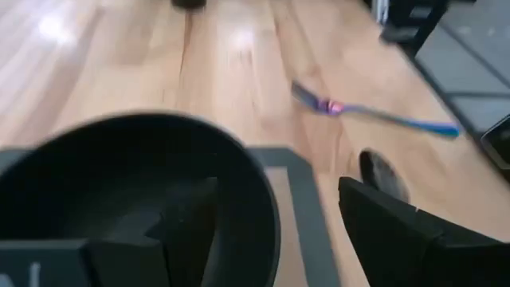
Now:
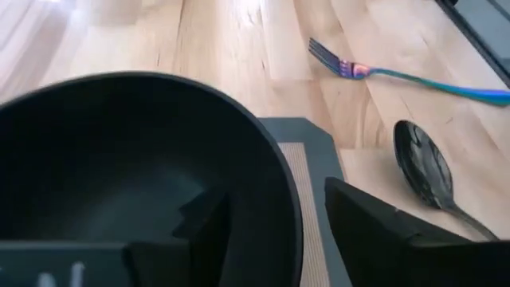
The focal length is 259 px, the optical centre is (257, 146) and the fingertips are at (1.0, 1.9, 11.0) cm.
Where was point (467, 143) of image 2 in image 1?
[422, 168]
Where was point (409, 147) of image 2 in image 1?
[372, 172]
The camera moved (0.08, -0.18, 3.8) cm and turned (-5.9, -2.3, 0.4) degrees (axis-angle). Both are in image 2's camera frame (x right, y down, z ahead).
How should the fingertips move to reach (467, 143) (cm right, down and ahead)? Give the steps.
Same point in image 1: (422, 168)
Lens distortion: small
Without the rotation = (422, 168) rotated by (5.9, 2.3, -0.4) degrees = (436, 140)
Shift in x = 436 - 467 = -31 px
Pixels from centre = 436 - 257 = 179 px
Depth = (focal length * move right - pixels from centre * move ahead) / shift = (259 * 0.08 - 179 * 3.8) / (-31) = (20.72 - 680.2) / (-31) = -659.48 / (-31) = 21.3 cm
Right of the camera ≈ 17.5 cm
Down from the camera ≈ -0.2 cm
From the fingertips = (right, down, depth) - fingertips = (17.5, -0.2, 21.3) - (1.0, 1.9, 11.0) = (16.5, -2.1, 10.3) cm
If I closed now, would that point be between the fingertips? no
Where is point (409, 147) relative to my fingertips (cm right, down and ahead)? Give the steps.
Same point in image 1: (372, 172)
Lens distortion: small
Without the rotation = (372, 172) rotated by (5.9, 2.3, -0.4) degrees = (384, 145)
Shift in x = 384 - 409 = -25 px
Pixels from centre = 384 - 257 = 127 px
Depth = (focal length * move right - pixels from centre * move ahead) / shift = (259 * 0.08 - 127 * 3.8) / (-25) = (20.72 - 482.6) / (-25) = -461.88 / (-25) = 18.5 cm
Right of the camera = (x - centre x) * depth / focal length = (409 - 257) * 18.5 / 259 = 10.9 cm
Down from the camera = (y - centre y) * depth / focal length = (147 - 146) * 18.5 / 259 = 0.1 cm
From the fingertips = (right, down, depth) - fingertips = (10.9, 0.1, 18.5) - (1.0, 1.9, 11.0) = (9.9, -1.8, 7.5) cm
If I closed now, would that point be between the fingertips? no
